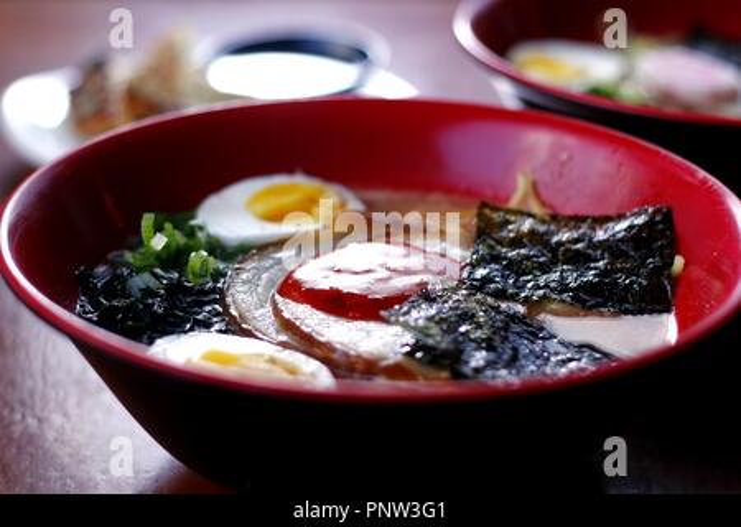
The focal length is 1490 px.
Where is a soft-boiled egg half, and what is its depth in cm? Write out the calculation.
Location: (241, 358)
Endpoints: (153, 343), (333, 376)
Apparent size = sqrt((333 - 153)^2 + (376 - 343)^2) = 183 px
Real size: about 5.3 cm
Depth = focal length * real size / apparent size = 1490 * 5.3 / 183 = 43.2 cm
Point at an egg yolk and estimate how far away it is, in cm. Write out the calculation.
Location: (251, 363)
Endpoints: (201, 354), (300, 371)
Apparent size = sqrt((300 - 201)^2 + (371 - 354)^2) = 100 px
Real size: about 2.9 cm
Depth = focal length * real size / apparent size = 1490 * 2.9 / 100 = 43.2 cm
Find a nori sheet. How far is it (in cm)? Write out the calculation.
Location: (486, 338)
Endpoints: (386, 312), (608, 361)
Apparent size = sqrt((608 - 386)^2 + (361 - 312)^2) = 227 px
Real size: about 6.7 cm
Depth = focal length * real size / apparent size = 1490 * 6.7 / 227 = 44.0 cm
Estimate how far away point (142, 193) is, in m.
0.54
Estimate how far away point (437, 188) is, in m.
0.58
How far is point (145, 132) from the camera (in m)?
0.54
